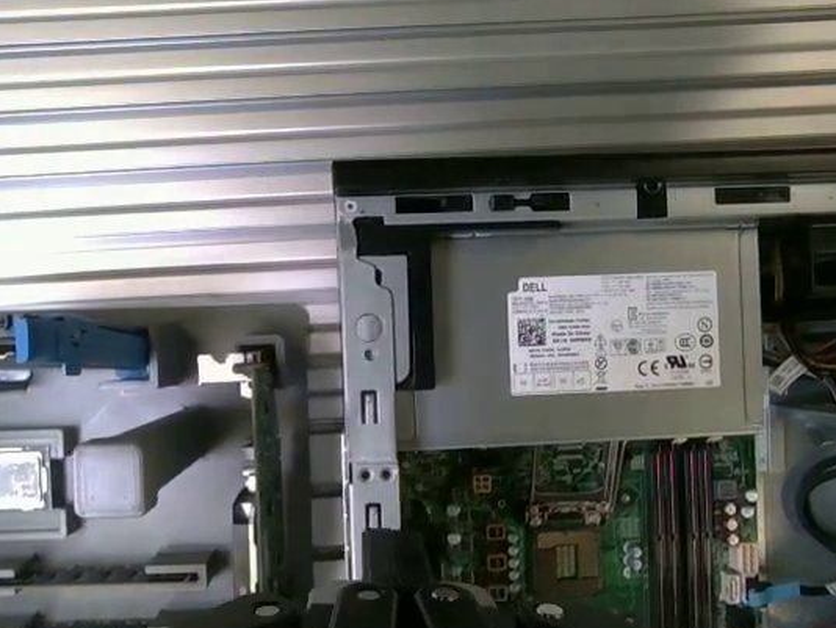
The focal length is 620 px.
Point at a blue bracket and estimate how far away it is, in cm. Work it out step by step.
Pixel: (75, 343)
Edge pixels: (79, 374), (82, 319)
Apparent size = √((82 - 79)² + (374 - 319)²) = 55 px
Physical size ≈ 2.3 cm
Distance = focal length · physical size / apparent size = 620 · 2.3 / 55 = 25.9 cm
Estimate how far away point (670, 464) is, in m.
0.364
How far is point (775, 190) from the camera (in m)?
0.214
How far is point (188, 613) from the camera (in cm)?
37.1
